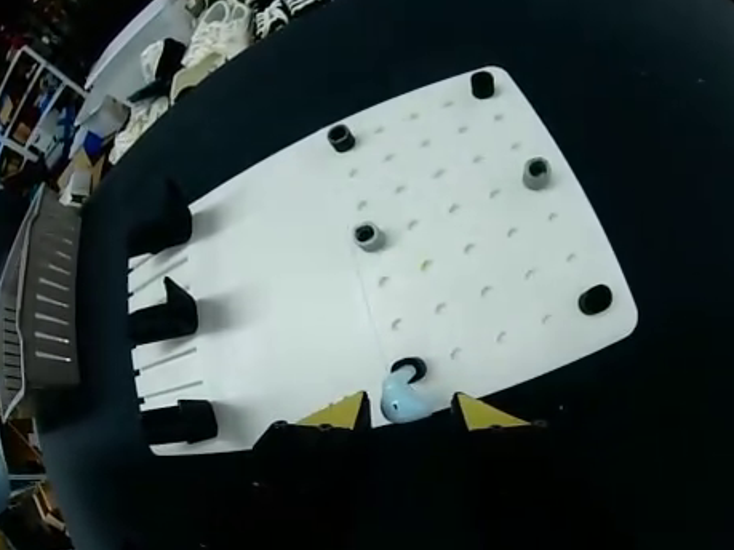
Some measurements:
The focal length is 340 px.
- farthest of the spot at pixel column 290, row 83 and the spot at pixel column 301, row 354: spot at pixel column 290, row 83
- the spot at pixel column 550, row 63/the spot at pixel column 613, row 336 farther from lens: spot at pixel column 550, row 63
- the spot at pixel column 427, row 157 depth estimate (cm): 15.5
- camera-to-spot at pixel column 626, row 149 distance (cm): 12.7
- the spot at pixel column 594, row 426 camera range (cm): 10.9
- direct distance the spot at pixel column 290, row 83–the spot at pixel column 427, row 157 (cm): 13.8
